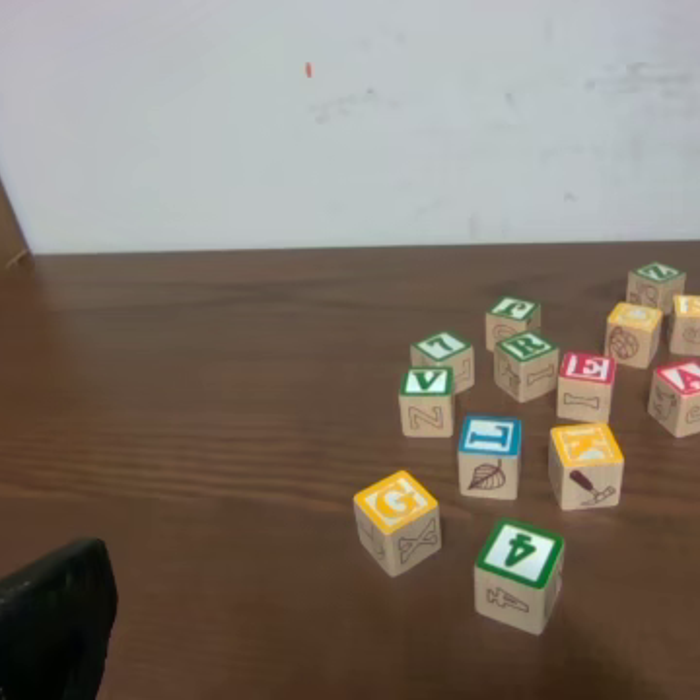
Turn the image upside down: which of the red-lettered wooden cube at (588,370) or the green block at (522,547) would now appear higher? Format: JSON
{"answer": "the green block"}

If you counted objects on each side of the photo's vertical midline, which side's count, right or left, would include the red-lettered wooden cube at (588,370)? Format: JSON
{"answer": "right"}

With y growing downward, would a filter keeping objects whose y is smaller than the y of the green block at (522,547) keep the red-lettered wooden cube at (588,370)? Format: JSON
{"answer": "yes"}

